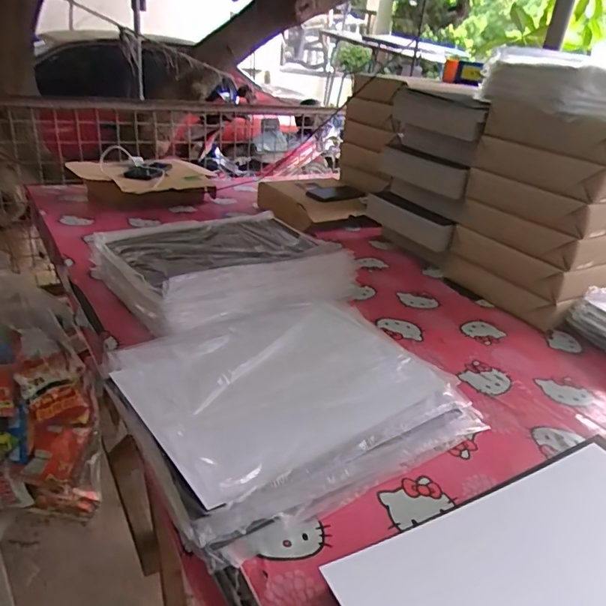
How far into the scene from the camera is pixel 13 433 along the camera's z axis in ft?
3.32

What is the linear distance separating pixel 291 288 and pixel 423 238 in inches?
17.97

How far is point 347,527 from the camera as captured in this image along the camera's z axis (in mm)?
495

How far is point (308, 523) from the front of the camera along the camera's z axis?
488mm

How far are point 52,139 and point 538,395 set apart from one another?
4.577 feet

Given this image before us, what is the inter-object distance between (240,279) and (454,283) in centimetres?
52.8

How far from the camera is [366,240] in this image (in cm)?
129.6

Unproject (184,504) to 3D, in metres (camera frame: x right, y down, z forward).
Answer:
(-0.114, 0.195, 0.469)

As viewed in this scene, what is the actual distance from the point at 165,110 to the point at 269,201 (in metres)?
0.47

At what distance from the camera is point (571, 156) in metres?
0.81

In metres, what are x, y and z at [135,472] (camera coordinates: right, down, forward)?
(-0.447, 0.453, 1.290)

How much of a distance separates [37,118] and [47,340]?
65.7 centimetres

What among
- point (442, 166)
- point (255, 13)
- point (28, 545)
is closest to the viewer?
point (442, 166)

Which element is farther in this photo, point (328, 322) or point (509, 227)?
point (509, 227)

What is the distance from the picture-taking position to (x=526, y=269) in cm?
93.4

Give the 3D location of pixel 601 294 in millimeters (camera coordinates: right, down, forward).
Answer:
(575, -17, 931)

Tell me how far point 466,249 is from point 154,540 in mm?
985

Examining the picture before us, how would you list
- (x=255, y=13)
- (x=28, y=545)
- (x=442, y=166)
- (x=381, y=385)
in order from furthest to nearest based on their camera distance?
(x=255, y=13) → (x=28, y=545) → (x=442, y=166) → (x=381, y=385)

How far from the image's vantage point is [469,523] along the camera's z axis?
468 mm

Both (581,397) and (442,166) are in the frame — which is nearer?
(581,397)

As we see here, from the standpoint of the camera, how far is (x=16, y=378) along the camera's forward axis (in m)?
1.04

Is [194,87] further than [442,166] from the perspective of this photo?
Yes

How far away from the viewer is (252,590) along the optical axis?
1.381 feet
